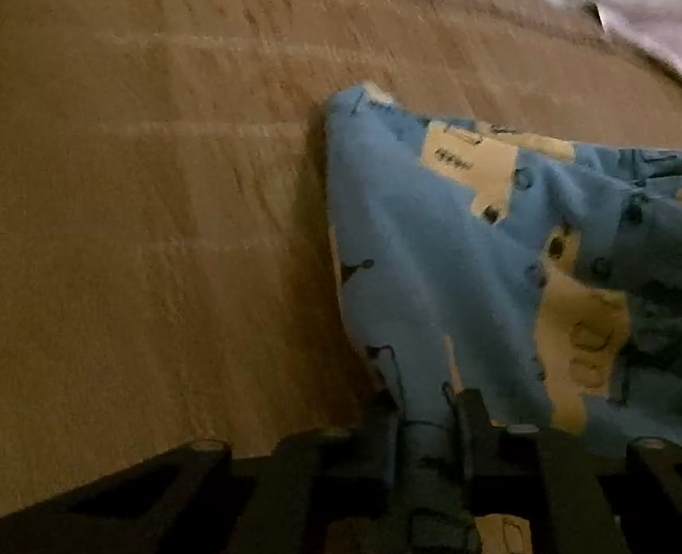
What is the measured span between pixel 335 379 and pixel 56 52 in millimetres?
186

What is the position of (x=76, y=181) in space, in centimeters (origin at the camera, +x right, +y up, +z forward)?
(-9.8, 3.3, 19.8)

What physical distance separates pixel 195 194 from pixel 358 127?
0.222ft

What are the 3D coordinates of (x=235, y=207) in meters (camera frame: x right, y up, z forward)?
(-0.041, 0.026, 0.220)

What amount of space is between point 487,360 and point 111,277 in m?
0.125

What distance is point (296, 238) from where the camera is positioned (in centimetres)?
22.3

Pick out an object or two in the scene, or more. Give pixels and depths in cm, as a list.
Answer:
- woven mat (62, 186): 19.5 cm

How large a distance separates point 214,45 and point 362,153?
0.113 meters

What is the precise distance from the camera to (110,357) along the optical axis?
0.560 ft

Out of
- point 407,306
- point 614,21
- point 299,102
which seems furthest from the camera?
point 614,21

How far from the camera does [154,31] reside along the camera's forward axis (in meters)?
0.257

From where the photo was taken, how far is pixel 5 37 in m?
0.219

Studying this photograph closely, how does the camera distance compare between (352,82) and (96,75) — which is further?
(352,82)

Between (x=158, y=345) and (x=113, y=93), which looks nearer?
(x=158, y=345)

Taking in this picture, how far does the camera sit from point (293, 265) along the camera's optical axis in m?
0.216

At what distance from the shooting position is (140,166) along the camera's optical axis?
0.213 m

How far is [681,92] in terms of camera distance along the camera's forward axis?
19.81 inches

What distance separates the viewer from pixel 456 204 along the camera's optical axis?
0.202 meters
